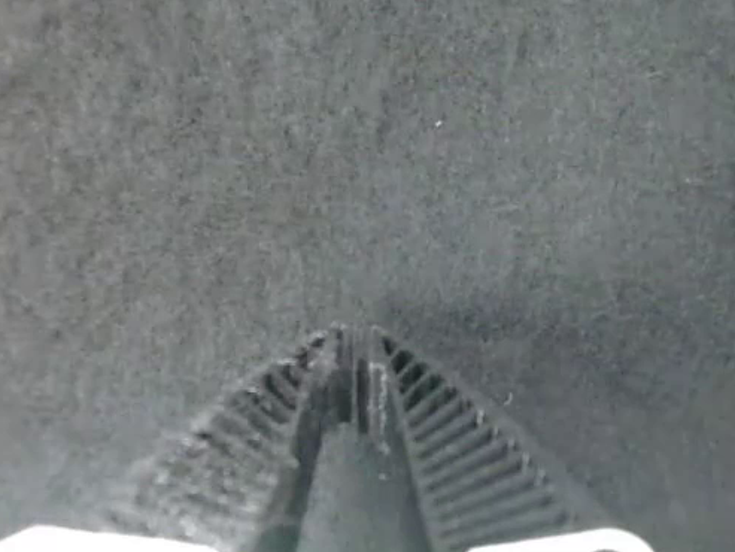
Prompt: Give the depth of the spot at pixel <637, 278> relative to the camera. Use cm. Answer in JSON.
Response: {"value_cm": 13.0}

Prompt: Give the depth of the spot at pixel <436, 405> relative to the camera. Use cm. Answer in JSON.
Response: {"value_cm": 11.0}

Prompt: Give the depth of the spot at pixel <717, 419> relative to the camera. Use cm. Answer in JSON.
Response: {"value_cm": 12.8}

